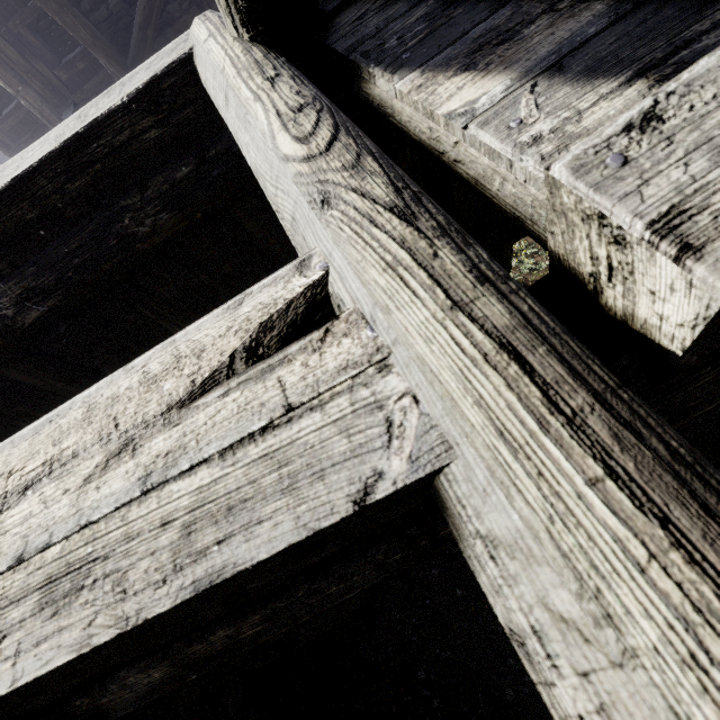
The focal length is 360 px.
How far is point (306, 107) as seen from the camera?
1109mm

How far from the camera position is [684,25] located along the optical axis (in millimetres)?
888

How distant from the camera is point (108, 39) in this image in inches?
336

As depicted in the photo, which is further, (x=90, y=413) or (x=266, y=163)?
(x=266, y=163)

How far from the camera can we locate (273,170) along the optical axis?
3.59 ft

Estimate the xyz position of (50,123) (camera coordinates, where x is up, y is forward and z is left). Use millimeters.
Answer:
(6049, 9195, 7917)

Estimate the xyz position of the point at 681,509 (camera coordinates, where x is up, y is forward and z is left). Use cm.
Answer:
(-18, 42, -38)

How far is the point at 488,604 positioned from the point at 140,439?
566cm

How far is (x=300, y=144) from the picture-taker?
3.33ft

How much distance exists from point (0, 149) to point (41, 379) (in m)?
13.2

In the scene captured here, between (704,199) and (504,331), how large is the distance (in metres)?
0.37

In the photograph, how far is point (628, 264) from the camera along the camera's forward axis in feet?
2.14

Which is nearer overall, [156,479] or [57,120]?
[156,479]

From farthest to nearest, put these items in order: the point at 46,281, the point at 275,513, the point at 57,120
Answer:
the point at 57,120, the point at 46,281, the point at 275,513

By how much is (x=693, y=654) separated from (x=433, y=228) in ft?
2.40

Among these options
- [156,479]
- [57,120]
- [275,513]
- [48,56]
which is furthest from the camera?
[48,56]

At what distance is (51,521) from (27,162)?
7.54 feet

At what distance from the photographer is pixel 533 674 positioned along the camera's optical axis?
49 centimetres

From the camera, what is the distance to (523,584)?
1.57 ft

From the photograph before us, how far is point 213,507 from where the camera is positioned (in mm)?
679

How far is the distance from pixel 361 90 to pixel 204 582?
1.80 meters

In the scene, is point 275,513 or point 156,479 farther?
point 156,479

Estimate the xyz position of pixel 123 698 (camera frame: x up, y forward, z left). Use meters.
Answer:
(-1.00, 1.06, 0.70)
